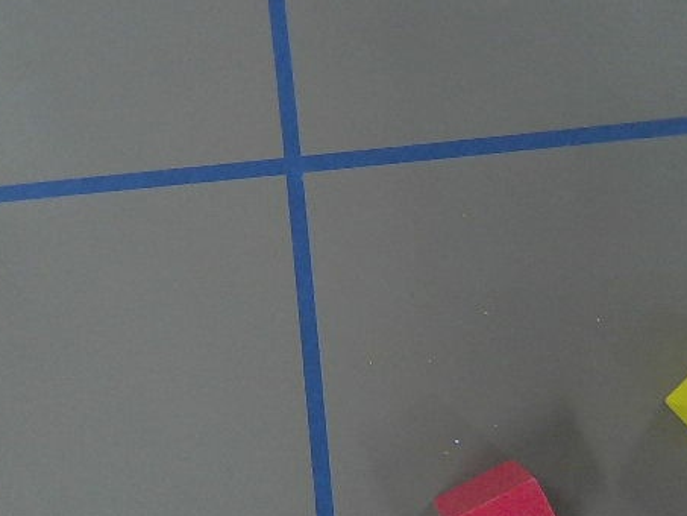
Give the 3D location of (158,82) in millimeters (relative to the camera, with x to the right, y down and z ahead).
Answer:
(-111, -105, 420)

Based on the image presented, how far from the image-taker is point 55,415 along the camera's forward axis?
40.1cm

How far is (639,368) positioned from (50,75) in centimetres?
38.6

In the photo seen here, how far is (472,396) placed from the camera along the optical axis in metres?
0.403

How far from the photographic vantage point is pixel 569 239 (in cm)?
41.1

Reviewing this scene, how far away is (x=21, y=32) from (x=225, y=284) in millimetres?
199

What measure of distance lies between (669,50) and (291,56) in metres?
0.222

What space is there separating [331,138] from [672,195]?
20.0 centimetres

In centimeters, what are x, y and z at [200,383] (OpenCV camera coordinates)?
(-8.3, 7.2, 40.3)

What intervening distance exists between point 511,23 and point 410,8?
0.061m

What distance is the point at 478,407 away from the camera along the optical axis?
1.320 feet

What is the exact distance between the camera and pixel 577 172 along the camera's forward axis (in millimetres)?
415

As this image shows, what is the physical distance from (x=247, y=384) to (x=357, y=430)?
68 mm

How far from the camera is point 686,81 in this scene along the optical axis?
0.420m

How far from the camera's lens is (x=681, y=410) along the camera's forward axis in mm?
387

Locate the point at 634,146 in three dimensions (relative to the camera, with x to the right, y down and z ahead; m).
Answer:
(0.169, -0.065, 0.417)

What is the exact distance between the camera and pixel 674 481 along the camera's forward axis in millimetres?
399

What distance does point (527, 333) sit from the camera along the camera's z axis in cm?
40.6
